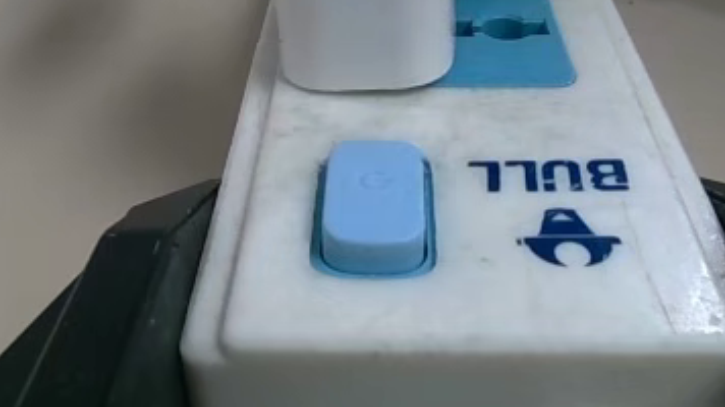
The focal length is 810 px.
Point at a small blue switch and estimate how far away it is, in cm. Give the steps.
Pixel: (377, 222)
Opposite edges: (320, 208), (428, 208)
Size in pixels = 428 − 320 = 108 px
True size ≈ 1.1 cm
Distance = focal length × true size ÷ size in pixels = 810 × 1.1 ÷ 108 = 8.3 cm
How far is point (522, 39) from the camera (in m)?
0.115
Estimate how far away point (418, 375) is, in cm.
7.6
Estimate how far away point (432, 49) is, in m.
0.102
